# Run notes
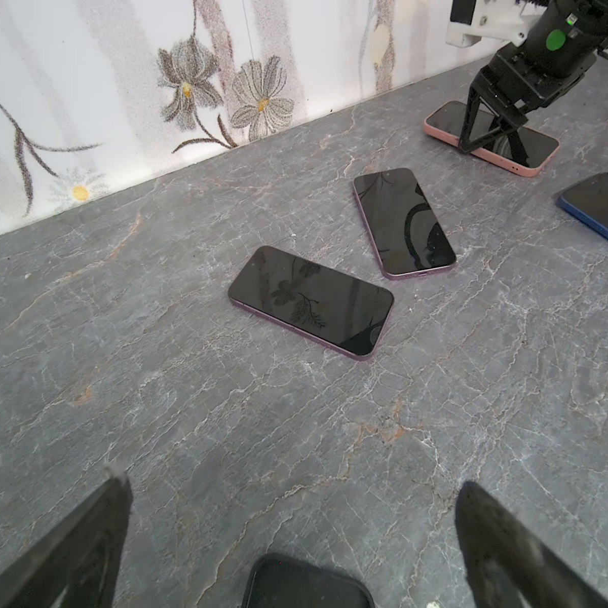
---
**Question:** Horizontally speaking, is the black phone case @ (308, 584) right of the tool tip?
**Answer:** Yes.

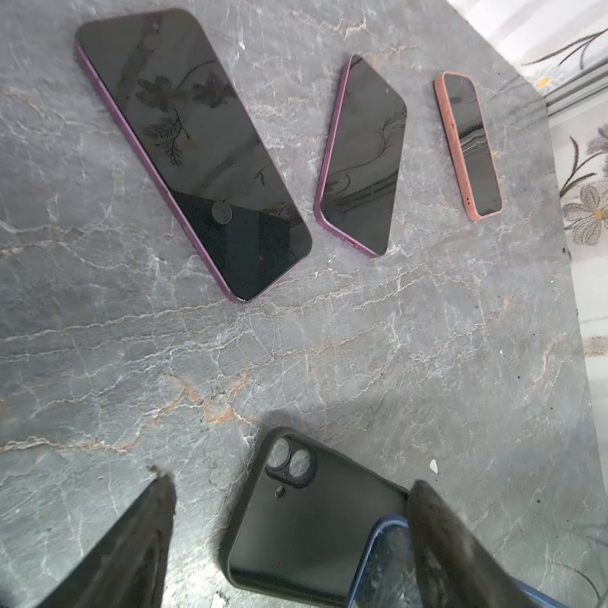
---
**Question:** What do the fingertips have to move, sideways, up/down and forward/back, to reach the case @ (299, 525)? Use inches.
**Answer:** Right 0 inches; down 4 inches; forward 2 inches.

